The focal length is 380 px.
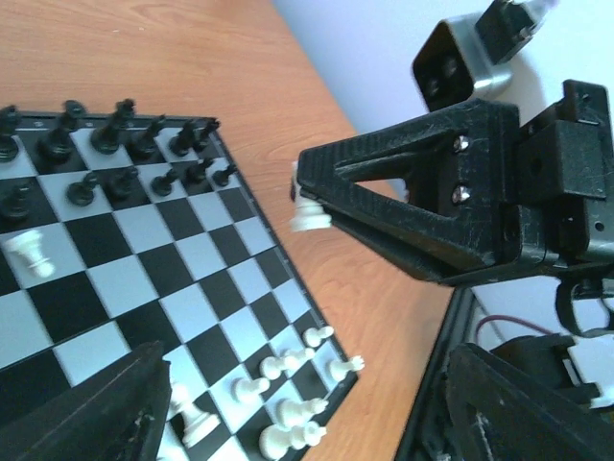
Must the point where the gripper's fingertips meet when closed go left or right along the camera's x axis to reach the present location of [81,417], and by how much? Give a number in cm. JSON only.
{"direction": "left", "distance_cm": 4.1}

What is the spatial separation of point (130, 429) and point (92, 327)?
0.140m

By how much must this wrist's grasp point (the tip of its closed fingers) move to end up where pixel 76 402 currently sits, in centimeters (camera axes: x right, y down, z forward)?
(-4.2, -0.5, -2.9)

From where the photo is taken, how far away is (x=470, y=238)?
133 mm

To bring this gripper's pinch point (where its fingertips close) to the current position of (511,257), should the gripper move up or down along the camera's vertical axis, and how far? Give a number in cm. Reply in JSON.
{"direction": "up", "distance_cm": 2.6}

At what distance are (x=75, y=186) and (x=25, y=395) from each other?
0.115 m

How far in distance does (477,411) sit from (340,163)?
0.096 metres

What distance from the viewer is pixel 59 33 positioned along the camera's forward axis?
299 mm

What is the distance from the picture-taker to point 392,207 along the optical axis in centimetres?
14.1

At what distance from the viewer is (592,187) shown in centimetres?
11.8

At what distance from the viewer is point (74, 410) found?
6.4 cm

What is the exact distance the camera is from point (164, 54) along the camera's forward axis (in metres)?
0.384

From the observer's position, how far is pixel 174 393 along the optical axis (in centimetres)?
20.7

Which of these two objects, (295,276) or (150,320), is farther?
(295,276)

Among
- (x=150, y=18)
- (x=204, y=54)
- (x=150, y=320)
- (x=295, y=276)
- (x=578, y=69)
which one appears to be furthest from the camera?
(x=578, y=69)

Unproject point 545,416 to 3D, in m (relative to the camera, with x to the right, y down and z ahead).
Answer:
(0.040, 0.031, 0.062)

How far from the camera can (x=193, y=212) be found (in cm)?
29.0

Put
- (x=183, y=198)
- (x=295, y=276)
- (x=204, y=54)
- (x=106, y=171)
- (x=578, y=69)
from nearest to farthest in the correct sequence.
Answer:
1. (x=106, y=171)
2. (x=183, y=198)
3. (x=295, y=276)
4. (x=204, y=54)
5. (x=578, y=69)

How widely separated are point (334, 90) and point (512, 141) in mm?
647

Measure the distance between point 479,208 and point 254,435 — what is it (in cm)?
19.7

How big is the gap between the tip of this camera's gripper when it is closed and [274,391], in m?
0.189

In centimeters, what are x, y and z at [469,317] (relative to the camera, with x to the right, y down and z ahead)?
(28.7, 14.9, 64.6)

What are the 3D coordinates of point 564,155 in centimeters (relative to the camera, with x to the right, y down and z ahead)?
(8.5, -2.5, 12.1)

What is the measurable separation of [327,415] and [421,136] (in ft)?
0.763

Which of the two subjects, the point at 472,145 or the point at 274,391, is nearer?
the point at 472,145

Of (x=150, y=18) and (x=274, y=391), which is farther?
(x=150, y=18)

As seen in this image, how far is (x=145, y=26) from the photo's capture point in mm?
383
